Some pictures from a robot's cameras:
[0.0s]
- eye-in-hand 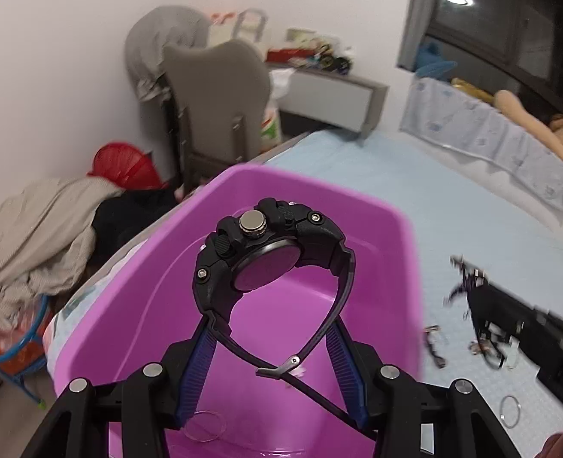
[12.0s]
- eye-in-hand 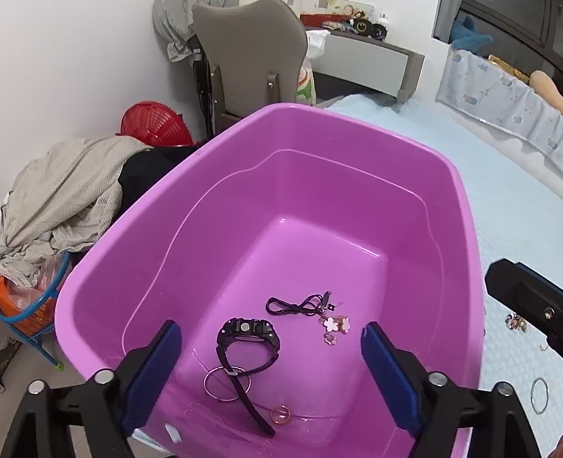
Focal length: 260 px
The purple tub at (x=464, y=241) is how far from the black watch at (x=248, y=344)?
approximately 24.8 cm
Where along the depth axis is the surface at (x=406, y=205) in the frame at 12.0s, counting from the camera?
approximately 32.6 cm
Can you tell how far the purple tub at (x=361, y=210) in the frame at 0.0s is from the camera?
approximately 33.9 cm
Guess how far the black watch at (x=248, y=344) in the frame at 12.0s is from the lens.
approximately 28.0 cm
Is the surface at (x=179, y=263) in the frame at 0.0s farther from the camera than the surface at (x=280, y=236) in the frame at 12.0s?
no
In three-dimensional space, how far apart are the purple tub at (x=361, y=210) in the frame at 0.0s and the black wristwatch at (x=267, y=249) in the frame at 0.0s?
approximately 26.5 cm
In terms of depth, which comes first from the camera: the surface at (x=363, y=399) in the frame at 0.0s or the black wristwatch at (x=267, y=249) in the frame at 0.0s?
the surface at (x=363, y=399) in the frame at 0.0s
